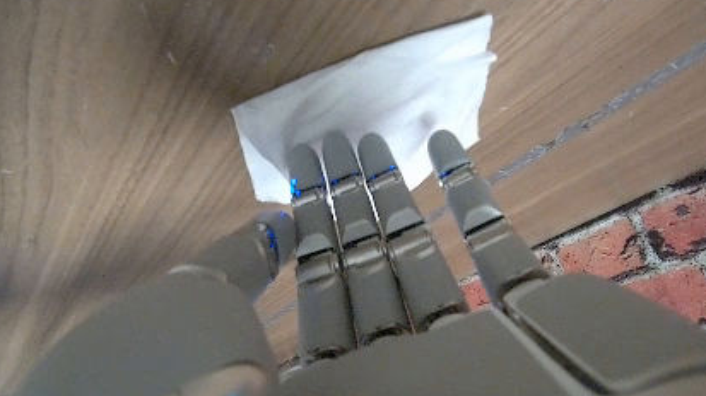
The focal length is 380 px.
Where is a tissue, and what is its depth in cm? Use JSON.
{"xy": [375, 91], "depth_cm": 15.5}
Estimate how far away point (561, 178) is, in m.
0.321
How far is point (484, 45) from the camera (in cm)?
16.3
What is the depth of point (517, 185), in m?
0.310
